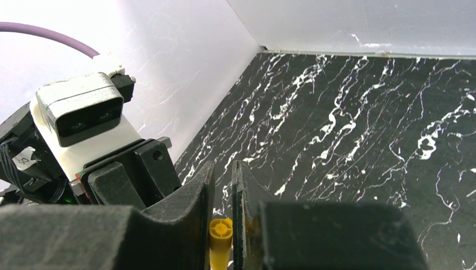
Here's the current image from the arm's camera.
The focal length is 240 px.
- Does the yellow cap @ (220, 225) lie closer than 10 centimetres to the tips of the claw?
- Yes.
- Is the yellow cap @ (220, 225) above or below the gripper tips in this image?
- Below.
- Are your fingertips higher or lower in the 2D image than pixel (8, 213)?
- Higher.
